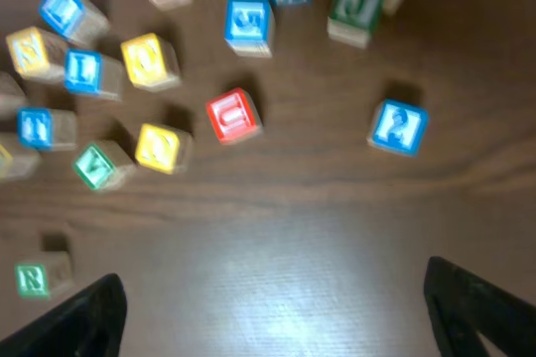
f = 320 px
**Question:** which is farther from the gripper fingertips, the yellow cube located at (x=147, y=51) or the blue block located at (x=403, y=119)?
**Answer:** the yellow cube

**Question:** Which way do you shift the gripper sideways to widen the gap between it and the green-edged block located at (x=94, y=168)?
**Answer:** right

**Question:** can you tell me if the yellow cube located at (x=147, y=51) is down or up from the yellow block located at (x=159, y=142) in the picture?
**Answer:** up

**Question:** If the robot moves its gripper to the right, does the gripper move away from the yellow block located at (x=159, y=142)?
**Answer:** yes

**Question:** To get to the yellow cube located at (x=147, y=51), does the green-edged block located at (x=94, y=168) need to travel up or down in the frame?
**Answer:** up

